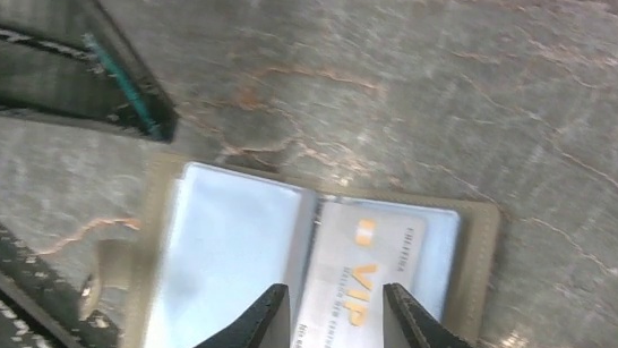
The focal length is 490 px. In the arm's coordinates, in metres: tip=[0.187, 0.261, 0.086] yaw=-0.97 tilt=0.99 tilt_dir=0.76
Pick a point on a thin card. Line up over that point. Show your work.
Thin card: at (368, 242)
Spot straight below the gripper: (378, 288)
Error right in the image ≈ -0.004 m
Error up in the image ≈ 0.021 m
Image right, in the arm's axes = (cos(yaw), sin(yaw)) = (cos(-0.97), sin(-0.97)) = (0.565, -0.825)
Image up, in the arm's axes = (-sin(yaw), cos(yaw)) = (0.825, 0.565)
Move = error right × image right + error up × image up = -0.004 × (0.565, -0.825) + 0.021 × (0.825, 0.565) = (0.015, 0.015) m
Goal = tip + move = (0.187, 0.261) + (0.015, 0.015) = (0.202, 0.276) m
Length of the move = √(0.015² + 0.015²) = 0.021 m
Lined up to begin with (within 0.02 m)? 0.021 ≥ 0.02, so no
